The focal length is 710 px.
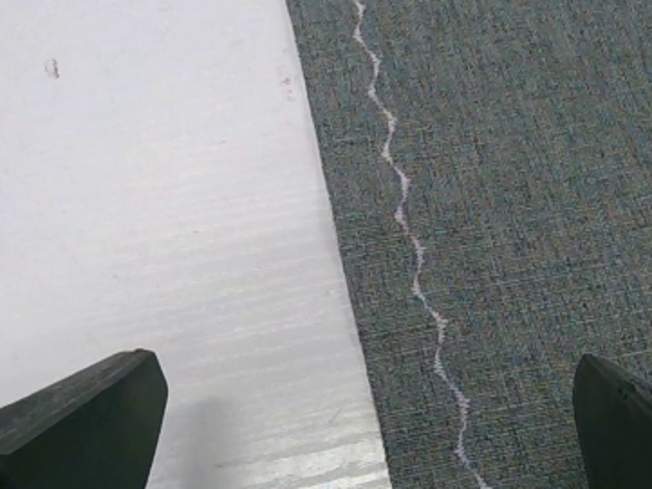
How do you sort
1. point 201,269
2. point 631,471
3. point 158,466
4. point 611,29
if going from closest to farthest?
point 631,471, point 158,466, point 201,269, point 611,29

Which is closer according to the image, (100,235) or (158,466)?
(158,466)

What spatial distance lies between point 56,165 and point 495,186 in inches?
5.02

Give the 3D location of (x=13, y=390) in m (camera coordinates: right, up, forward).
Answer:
(-0.080, -0.038, 0.187)

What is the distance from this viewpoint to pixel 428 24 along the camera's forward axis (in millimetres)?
226

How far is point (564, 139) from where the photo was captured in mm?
205

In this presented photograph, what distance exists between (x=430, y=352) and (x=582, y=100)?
92mm

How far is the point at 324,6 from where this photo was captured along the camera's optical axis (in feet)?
0.759

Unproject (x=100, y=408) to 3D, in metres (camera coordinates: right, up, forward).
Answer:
(-0.038, -0.028, 0.122)

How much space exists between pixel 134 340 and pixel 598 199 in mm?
133

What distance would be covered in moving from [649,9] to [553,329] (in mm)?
115

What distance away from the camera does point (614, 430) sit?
11.7cm

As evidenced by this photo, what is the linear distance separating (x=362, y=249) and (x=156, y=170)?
0.213ft

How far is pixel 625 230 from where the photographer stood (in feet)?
0.628

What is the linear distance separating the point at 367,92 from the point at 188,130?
0.179ft

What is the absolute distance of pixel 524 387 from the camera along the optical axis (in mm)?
175

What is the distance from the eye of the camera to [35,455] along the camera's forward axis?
0.101 meters

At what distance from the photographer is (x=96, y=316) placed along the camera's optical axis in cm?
19.3

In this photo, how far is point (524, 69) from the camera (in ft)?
0.708

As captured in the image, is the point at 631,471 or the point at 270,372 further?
the point at 270,372

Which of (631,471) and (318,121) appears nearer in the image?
(631,471)

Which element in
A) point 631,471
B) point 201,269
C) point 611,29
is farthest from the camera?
point 611,29

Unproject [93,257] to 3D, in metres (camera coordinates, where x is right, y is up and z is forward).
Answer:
(-0.064, -0.004, 0.201)
